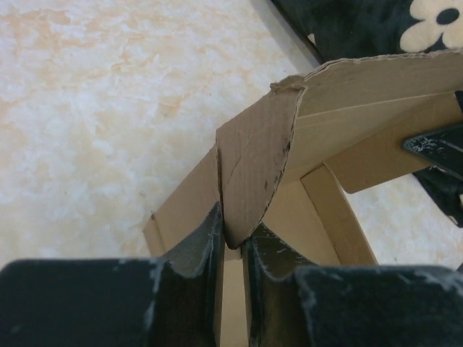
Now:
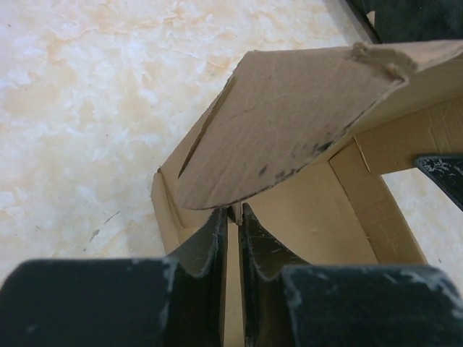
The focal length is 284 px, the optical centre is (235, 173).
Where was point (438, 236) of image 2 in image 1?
[392, 236]
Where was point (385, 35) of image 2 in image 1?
[325, 54]
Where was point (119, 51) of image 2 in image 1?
[69, 105]
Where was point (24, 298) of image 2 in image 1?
on the gripper
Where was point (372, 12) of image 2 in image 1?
[312, 35]
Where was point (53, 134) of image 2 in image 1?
[9, 201]
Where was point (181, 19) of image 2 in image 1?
[128, 63]
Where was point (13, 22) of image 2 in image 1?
out of view
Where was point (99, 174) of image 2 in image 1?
[62, 233]
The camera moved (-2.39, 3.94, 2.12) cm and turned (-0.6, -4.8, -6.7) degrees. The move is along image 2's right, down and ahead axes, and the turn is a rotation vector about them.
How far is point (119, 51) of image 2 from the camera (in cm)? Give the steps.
Same point in image 1: (69, 105)
Lens distortion: small
Corrected for the turn = (69, 105) rotated by (0.6, 4.8, 6.7) degrees = (108, 88)
Parallax in y = 88 - 51 = 37 px
Pixels from centre = 88 - 173 = -85 px
Depth = (focal length × move down - pixels from centre × move ahead) / parallax = (284 × 3.94 - (-85) × 2.12) / 37 = (1118.96 - (-180.2)) / 37 = 1299.16 / 37 = 35.1 cm
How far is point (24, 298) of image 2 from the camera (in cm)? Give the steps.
Same point in image 1: it moves with the camera, so can't triangulate
Estimated depth ≈ 3.1 cm
